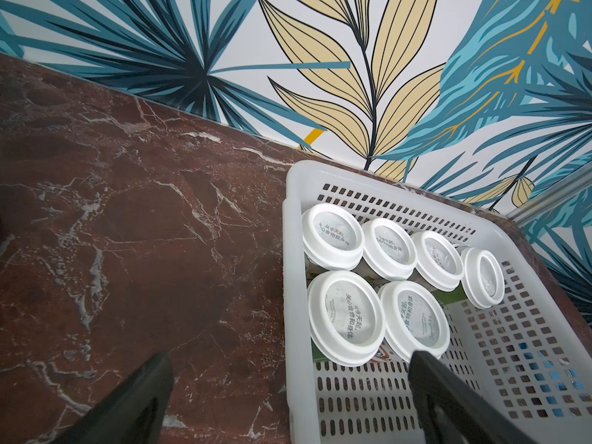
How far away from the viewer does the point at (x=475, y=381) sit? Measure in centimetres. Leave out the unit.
32.6
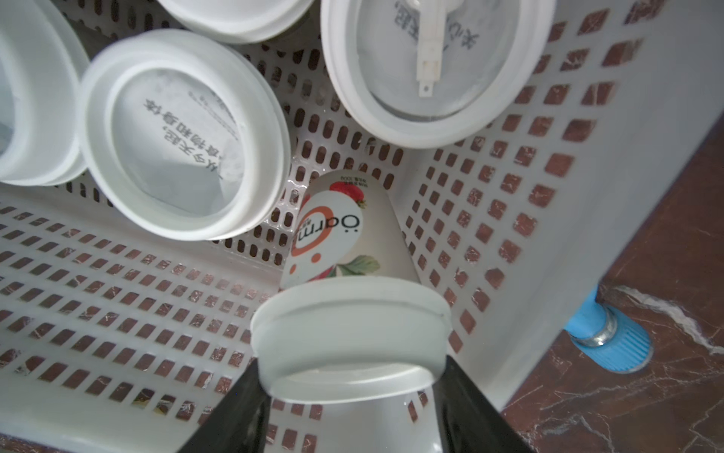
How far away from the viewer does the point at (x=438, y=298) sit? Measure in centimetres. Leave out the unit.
7.9
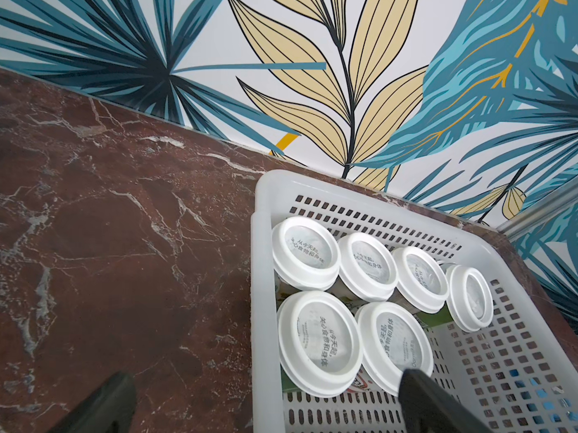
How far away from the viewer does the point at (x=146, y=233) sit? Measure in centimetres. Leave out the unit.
27.9
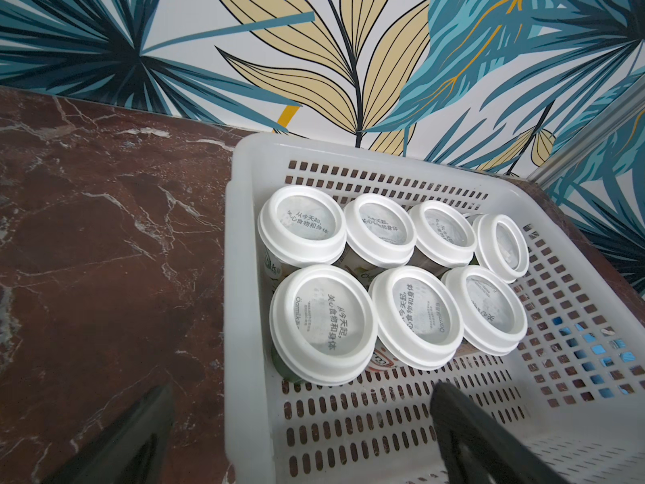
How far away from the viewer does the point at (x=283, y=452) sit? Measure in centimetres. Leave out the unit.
18.7
